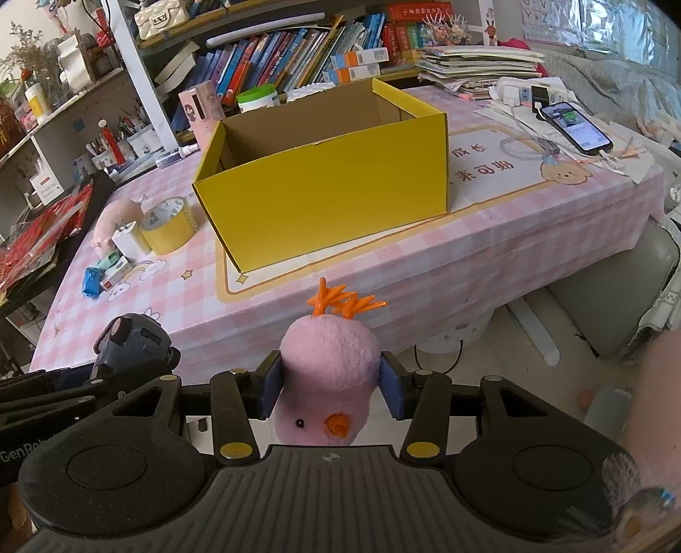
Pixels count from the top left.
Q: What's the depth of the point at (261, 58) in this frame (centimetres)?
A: 67.2cm
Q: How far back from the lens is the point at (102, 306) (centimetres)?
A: 36.7cm
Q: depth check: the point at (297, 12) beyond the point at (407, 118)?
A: yes
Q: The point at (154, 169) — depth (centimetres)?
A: 70.7cm
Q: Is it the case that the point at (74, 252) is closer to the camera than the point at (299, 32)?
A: yes
